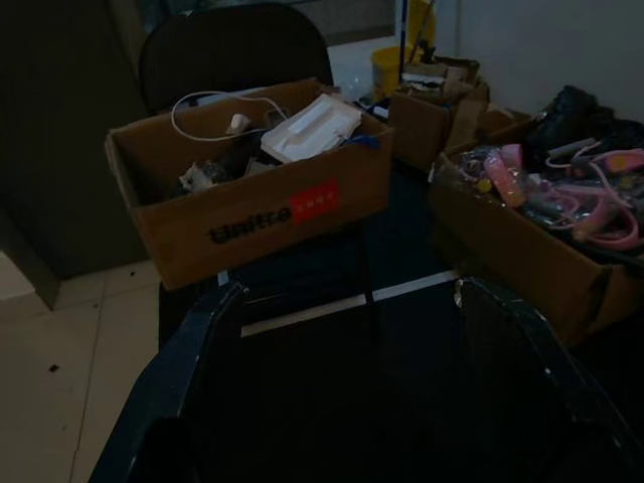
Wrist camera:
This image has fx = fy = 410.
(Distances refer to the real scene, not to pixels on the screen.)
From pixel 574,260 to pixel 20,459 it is 1.231 m.
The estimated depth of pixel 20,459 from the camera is 0.906 m.
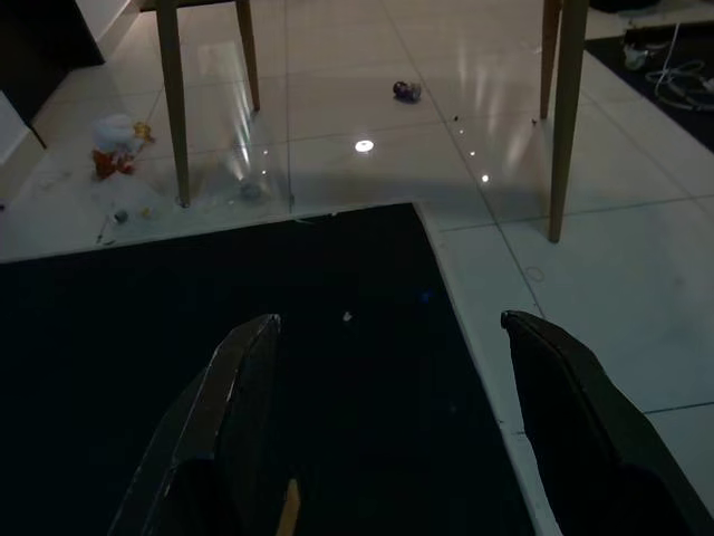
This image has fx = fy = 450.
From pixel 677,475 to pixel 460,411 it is 0.794 m.
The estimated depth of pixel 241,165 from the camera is 1.371 m.
